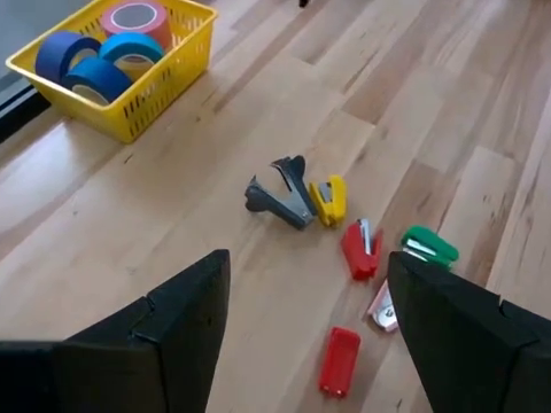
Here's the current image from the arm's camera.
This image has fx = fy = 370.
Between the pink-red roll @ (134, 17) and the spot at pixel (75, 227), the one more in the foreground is the spot at pixel (75, 227).
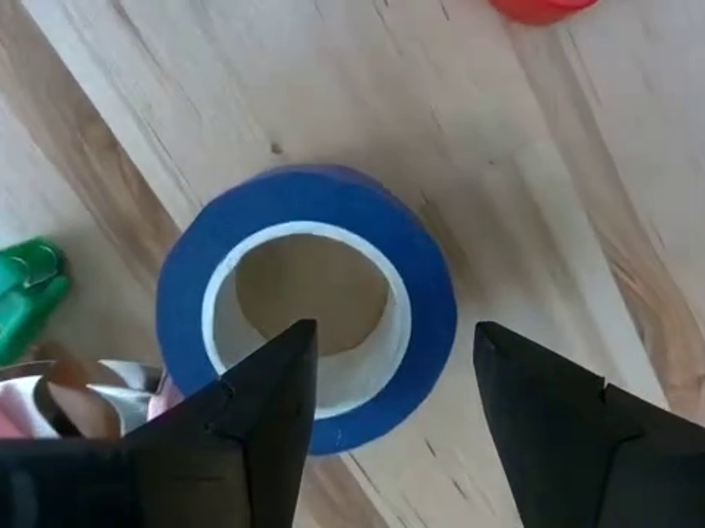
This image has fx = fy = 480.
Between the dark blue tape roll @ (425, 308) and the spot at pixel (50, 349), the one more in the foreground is the dark blue tape roll @ (425, 308).
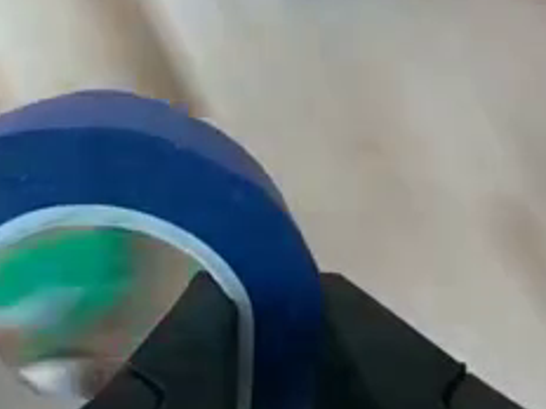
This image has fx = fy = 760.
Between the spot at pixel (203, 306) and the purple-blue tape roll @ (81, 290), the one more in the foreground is the spot at pixel (203, 306).
